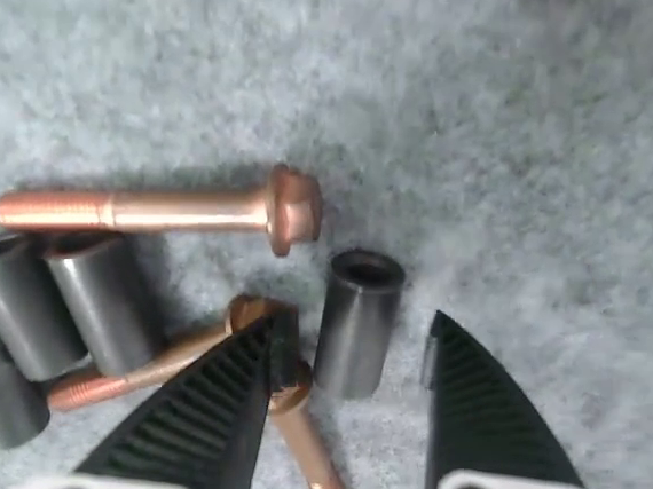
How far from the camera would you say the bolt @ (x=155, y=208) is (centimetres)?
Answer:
11.5 centimetres
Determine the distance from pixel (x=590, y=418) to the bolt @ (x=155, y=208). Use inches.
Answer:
5.4 inches
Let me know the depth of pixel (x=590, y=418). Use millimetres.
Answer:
155 millimetres
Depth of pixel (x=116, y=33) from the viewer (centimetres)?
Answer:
10.8 centimetres
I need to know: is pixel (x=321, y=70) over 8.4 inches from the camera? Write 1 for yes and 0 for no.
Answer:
0
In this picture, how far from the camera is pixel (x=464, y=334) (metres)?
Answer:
0.119 metres
